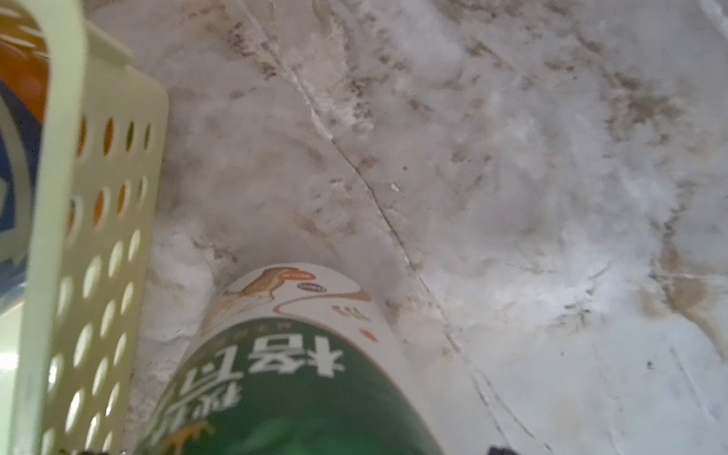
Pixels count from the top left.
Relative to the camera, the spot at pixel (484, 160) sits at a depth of 16.3 cm.
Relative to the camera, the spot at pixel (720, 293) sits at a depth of 18.0 cm.
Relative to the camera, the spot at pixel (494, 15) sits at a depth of 15.6 cm.
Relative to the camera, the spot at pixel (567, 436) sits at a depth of 18.2 cm.
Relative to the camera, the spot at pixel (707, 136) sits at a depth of 17.1 cm.
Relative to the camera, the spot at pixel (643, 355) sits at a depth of 18.1 cm.
